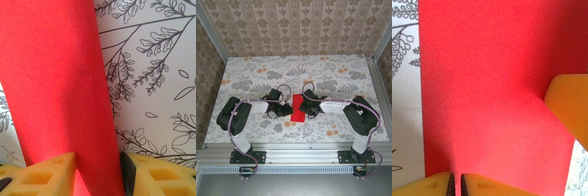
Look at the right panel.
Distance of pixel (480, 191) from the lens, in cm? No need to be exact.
7
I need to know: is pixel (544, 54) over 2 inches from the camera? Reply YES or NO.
YES
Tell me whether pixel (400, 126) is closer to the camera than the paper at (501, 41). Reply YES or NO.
YES
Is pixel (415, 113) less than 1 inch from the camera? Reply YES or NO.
NO
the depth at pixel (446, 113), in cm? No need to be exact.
8
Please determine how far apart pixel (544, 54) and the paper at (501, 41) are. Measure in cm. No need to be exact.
3
